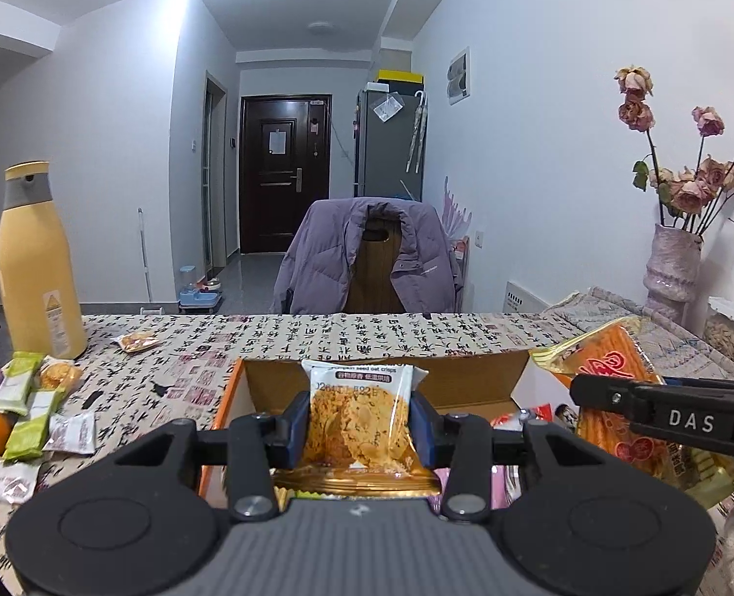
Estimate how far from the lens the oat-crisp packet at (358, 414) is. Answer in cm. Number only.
12.9
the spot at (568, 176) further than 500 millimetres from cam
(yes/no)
Yes
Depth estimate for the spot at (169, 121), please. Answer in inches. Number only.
82.7
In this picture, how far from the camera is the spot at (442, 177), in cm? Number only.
244.9
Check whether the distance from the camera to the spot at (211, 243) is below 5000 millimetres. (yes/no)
Yes
